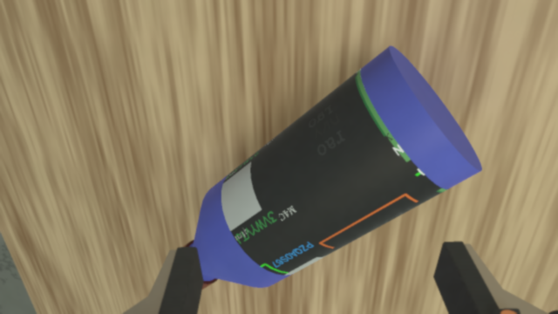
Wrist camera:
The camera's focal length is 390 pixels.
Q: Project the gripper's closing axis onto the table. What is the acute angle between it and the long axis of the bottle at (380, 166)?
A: 42 deg
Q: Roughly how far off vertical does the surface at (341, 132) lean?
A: 46 deg
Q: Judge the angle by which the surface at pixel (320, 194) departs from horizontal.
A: 15 deg
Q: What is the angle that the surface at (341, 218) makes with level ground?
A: 11 deg
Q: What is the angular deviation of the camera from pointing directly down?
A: 31 deg
